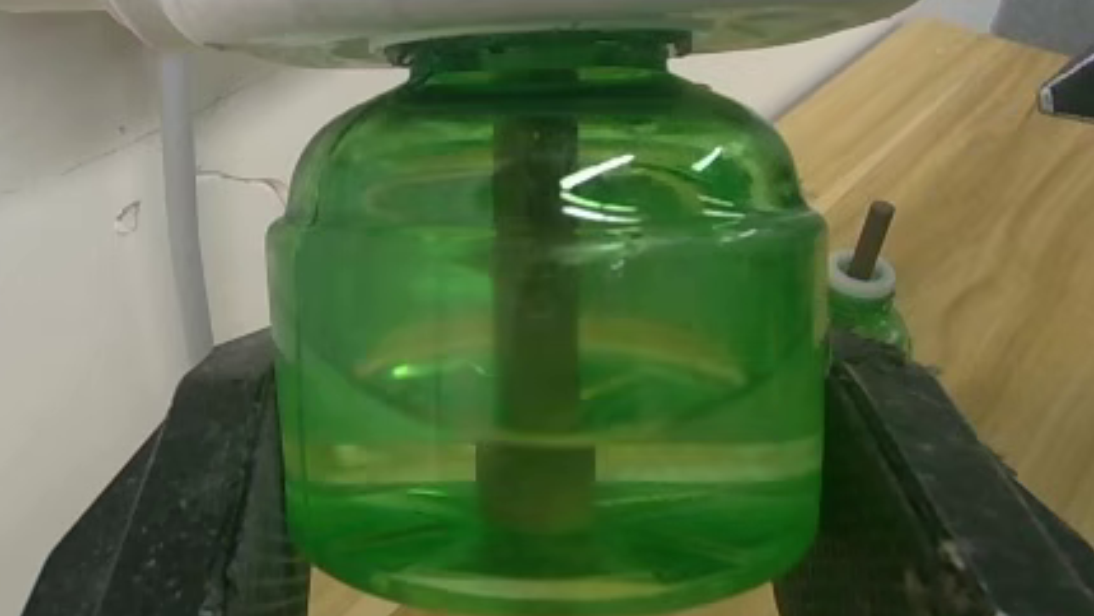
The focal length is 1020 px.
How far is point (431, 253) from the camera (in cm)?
6.3
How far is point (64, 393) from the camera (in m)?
0.236
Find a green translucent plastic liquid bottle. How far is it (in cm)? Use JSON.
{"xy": [545, 258], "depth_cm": 6.1}
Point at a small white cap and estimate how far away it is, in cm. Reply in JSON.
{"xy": [881, 283], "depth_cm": 30.4}
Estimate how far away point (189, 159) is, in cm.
23.0
